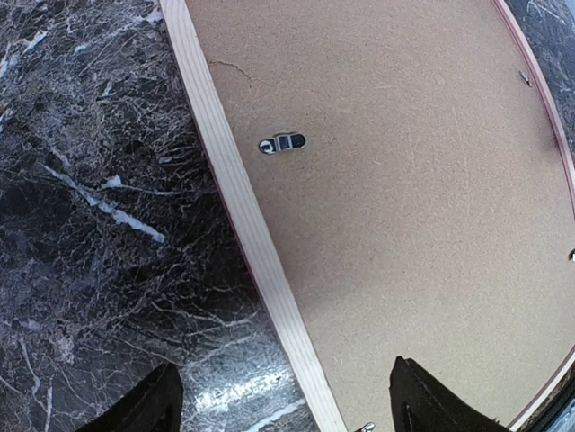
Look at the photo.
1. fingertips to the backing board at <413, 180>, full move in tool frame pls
7.6 cm right / 3.8 cm up / 10.2 cm forward
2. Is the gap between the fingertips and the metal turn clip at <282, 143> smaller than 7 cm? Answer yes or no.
no
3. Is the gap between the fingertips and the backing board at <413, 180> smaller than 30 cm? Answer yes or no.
yes
